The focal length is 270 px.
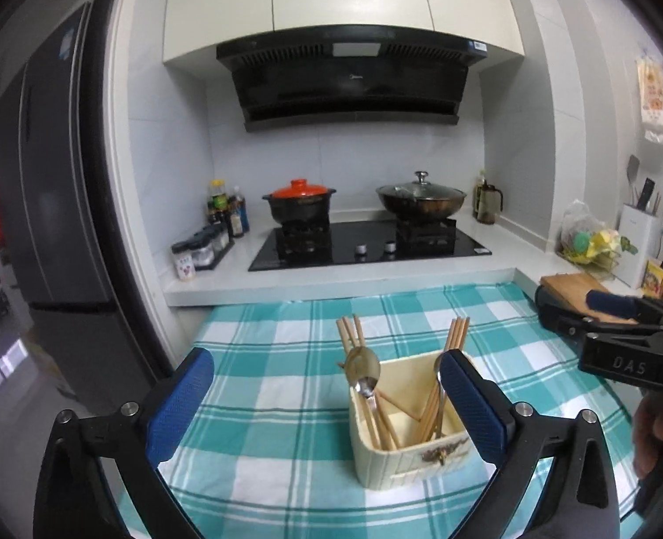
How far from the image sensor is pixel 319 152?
105.2cm

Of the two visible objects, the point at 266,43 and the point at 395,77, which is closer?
the point at 266,43

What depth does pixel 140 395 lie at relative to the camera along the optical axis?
767 mm

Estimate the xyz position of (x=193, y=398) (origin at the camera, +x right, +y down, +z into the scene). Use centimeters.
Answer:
(-5.3, 5.0, 8.8)

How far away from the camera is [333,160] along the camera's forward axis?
106.7 centimetres

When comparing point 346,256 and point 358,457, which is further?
point 346,256

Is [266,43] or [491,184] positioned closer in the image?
[266,43]

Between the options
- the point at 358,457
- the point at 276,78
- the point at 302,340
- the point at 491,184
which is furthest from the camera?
the point at 491,184

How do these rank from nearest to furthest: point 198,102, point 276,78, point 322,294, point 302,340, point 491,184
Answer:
1. point 302,340
2. point 322,294
3. point 276,78
4. point 198,102
5. point 491,184

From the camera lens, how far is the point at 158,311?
628mm

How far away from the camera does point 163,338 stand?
64.9cm

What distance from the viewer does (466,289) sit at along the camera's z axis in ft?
2.14

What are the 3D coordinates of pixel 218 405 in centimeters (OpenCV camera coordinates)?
(-19.0, 22.9, 38.8)

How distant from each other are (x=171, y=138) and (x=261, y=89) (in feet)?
1.17

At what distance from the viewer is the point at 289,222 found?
85.3 cm

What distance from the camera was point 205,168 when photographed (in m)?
0.96

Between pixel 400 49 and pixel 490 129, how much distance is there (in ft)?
1.85

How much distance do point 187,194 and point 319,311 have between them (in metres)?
0.62

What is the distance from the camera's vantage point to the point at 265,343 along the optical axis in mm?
540

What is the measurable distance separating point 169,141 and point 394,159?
873mm

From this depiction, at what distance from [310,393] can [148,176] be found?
2.227ft

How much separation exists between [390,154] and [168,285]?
0.97 m

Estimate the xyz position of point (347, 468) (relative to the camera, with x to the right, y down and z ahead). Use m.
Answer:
(0.022, 0.261, 0.286)
